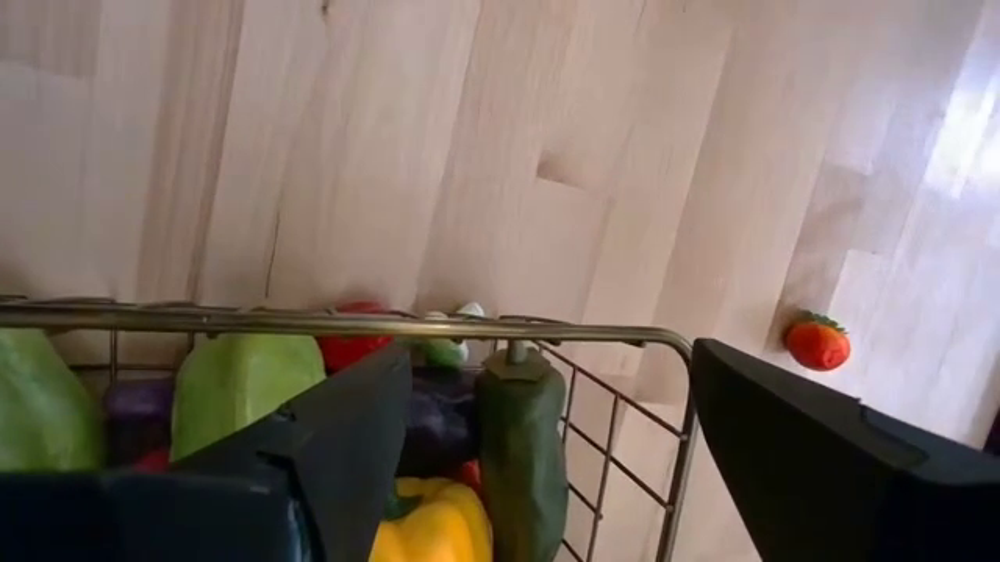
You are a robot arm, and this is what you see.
<question>If a printed copy of the photo were rotated by 180 degrees once, where would the red pepper at pixel x=346, y=350 be, left or right?
A: left B: right</question>
<answer>B: right</answer>
<question>True or false: from the camera, it is false that the dark green pepper at pixel x=519, y=384 is right of the red pepper at pixel x=346, y=350?
A: true B: false</question>
<answer>B: false</answer>
